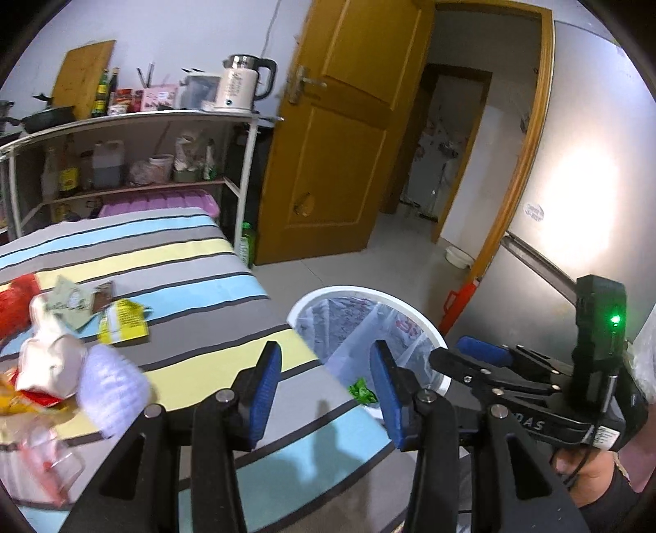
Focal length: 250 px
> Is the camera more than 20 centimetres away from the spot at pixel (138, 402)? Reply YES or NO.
NO
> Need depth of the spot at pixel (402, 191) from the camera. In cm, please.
about 280.6 centimetres
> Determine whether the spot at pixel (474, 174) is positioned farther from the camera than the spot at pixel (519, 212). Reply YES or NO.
YES
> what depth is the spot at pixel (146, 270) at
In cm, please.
about 25.9 centimetres
